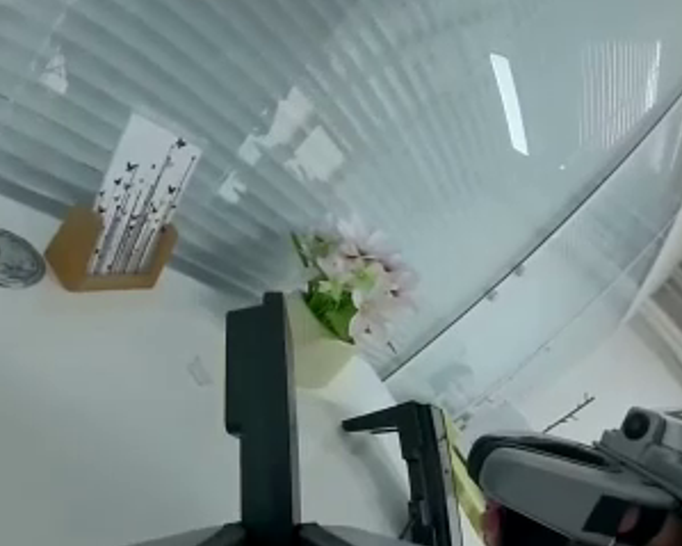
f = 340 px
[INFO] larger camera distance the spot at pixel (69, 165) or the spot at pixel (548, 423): the spot at pixel (548, 423)
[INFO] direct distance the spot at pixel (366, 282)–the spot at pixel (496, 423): 101.8 cm
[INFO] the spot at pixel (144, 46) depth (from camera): 25.7 cm
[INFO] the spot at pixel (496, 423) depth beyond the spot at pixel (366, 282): 73.8 cm
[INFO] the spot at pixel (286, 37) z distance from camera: 32.2 cm
